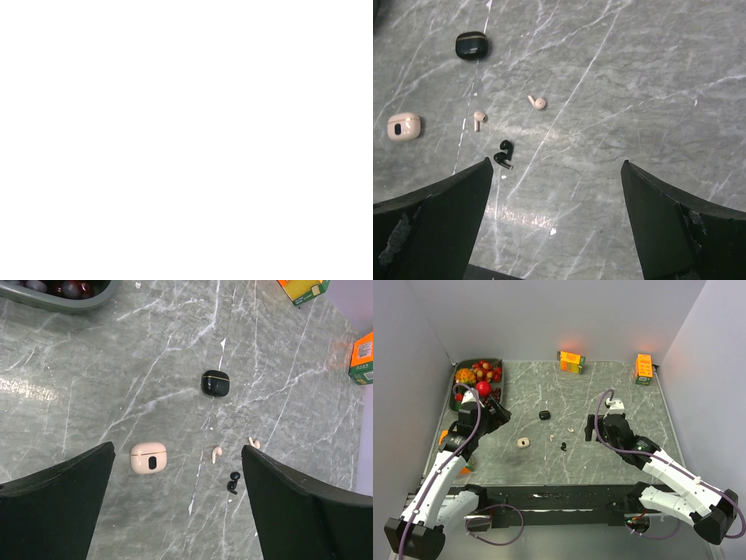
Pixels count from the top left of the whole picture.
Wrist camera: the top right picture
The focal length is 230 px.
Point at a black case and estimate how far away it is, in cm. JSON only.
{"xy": [470, 45], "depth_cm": 35.9}
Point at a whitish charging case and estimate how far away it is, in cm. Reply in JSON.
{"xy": [403, 126], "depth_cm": 36.1}
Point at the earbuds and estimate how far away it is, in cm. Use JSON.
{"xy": [478, 119], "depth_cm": 35.4}
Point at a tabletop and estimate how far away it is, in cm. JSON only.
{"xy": [636, 88], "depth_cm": 32.6}
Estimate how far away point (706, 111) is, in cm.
30.4
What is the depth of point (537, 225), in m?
0.325
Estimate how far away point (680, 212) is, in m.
0.075
